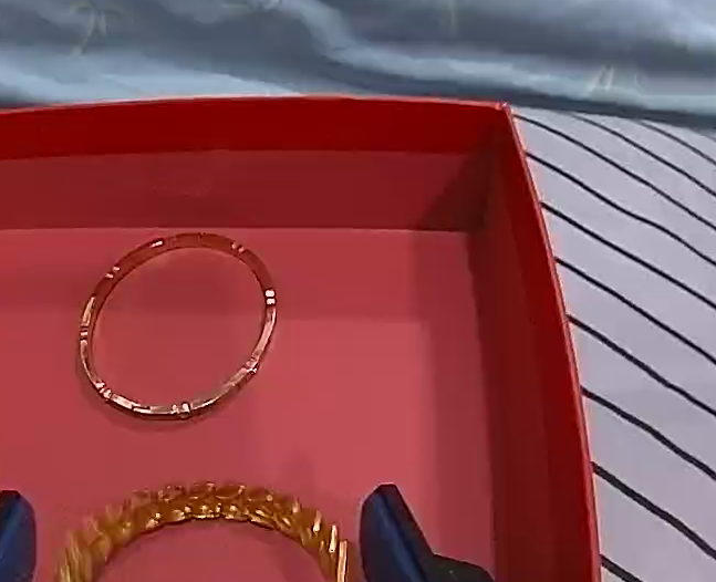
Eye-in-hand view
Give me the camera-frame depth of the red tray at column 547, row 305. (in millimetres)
about 138 millimeters
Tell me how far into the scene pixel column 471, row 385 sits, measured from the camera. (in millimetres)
about 176 millimeters
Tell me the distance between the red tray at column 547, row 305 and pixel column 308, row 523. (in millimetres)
about 71 millimeters
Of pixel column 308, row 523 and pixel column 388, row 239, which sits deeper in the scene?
pixel column 388, row 239
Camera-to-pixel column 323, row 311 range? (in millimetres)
about 189 millimeters
